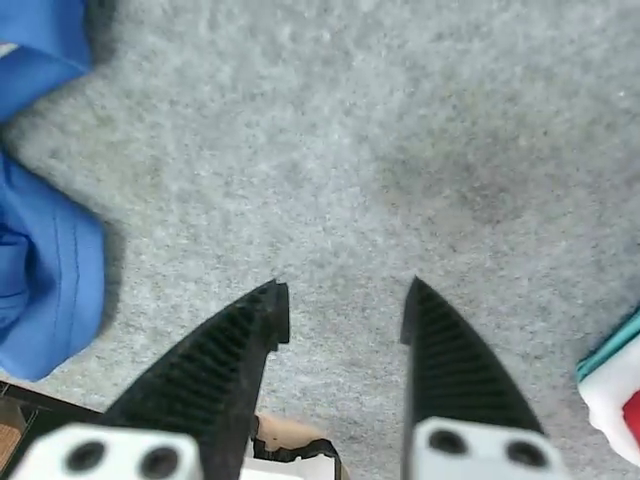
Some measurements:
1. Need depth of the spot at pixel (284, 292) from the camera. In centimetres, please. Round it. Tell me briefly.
Around 13 centimetres.
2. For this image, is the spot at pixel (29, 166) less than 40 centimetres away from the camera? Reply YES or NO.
YES
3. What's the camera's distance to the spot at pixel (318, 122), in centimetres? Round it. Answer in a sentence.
It's roughly 14 centimetres from the lens.
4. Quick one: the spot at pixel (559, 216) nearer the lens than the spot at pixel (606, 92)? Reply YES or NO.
NO
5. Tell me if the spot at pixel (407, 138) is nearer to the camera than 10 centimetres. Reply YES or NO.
NO
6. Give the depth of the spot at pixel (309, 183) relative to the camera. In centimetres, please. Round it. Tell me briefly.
15 centimetres.
